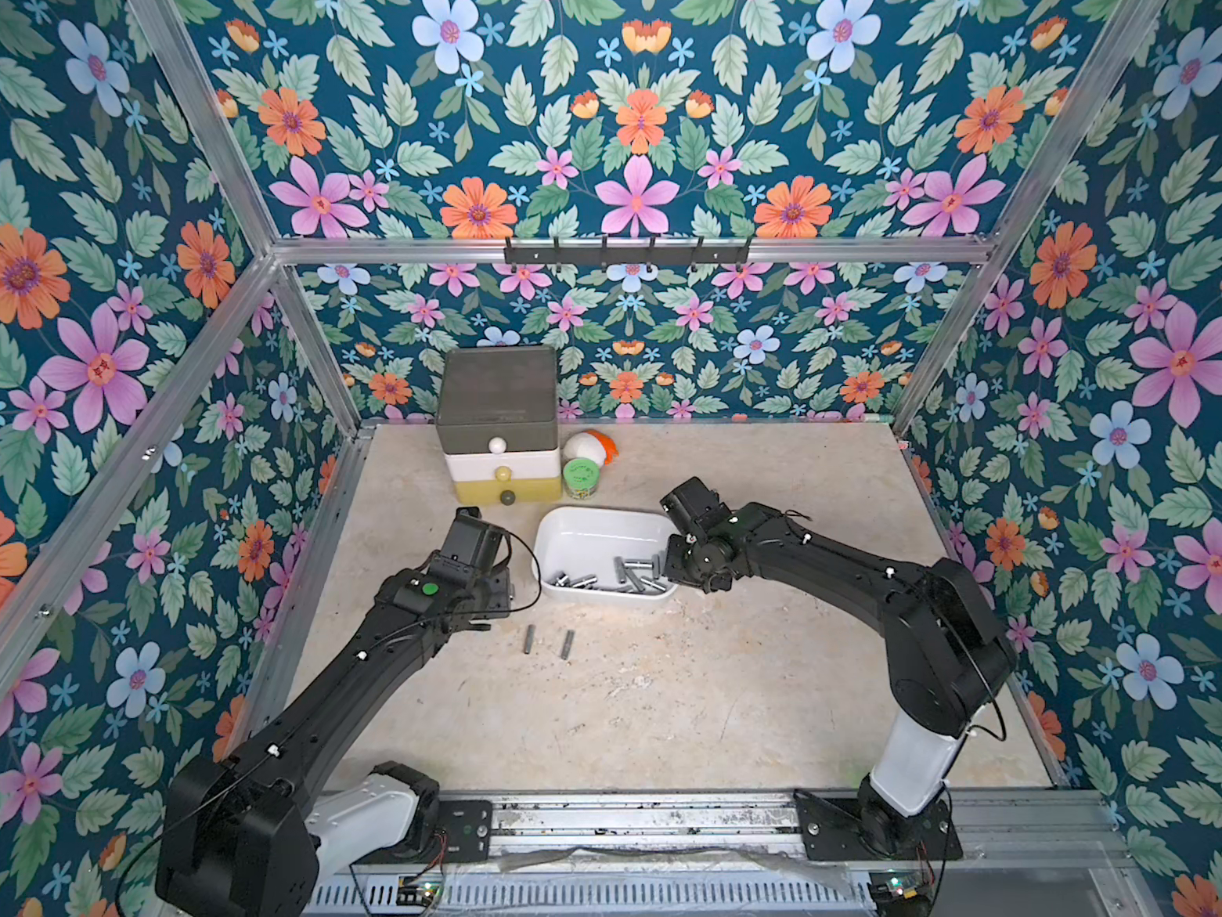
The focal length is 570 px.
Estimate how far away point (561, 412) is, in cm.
124.5
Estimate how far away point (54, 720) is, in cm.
60.5
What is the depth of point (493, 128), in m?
0.82
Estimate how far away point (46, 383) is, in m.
0.59
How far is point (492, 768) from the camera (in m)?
0.81
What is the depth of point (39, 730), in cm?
58.7
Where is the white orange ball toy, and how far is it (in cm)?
(592, 445), 112.7 cm
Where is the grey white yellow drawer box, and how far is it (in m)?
(498, 420), 0.942 m
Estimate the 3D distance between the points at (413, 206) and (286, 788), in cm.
81.6
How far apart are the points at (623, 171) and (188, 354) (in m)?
0.67
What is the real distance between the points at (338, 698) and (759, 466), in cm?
89.8
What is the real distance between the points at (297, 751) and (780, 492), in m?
0.91
